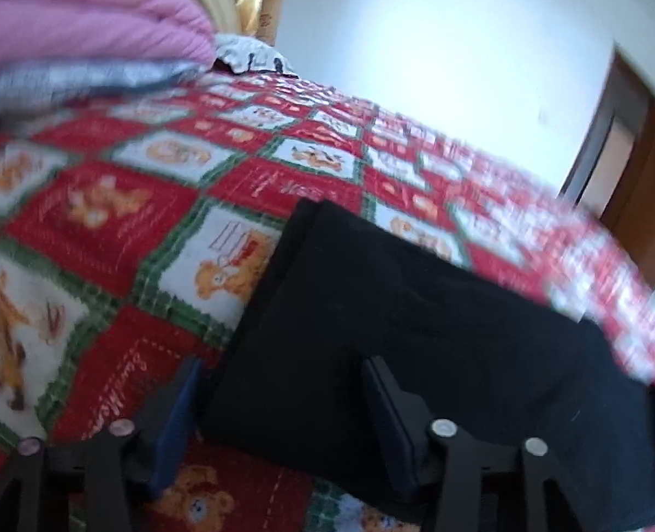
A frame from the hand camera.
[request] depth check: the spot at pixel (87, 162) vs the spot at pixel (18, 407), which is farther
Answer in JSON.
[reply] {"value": "spot at pixel (87, 162)"}
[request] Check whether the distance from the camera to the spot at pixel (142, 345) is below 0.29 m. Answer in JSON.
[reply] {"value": true}
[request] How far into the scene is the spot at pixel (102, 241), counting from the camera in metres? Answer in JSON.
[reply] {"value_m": 0.145}
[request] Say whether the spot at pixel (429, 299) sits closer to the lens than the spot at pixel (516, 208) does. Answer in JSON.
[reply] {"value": true}
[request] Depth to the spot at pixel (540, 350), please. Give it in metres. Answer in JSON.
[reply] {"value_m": 0.171}
